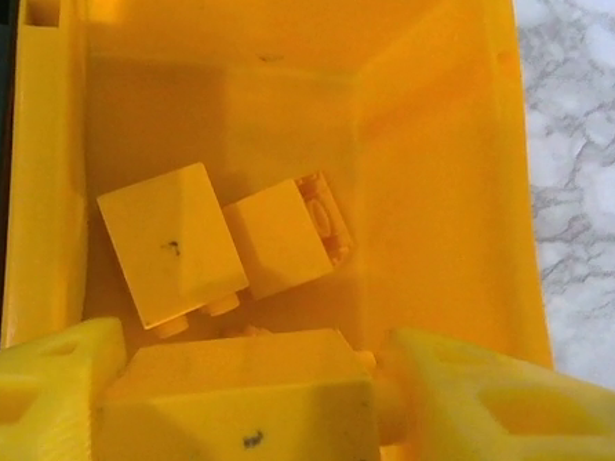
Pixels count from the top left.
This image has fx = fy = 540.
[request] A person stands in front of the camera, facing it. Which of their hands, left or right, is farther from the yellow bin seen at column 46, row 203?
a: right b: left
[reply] b
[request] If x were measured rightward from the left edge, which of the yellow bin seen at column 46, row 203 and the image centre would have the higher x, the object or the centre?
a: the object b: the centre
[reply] b
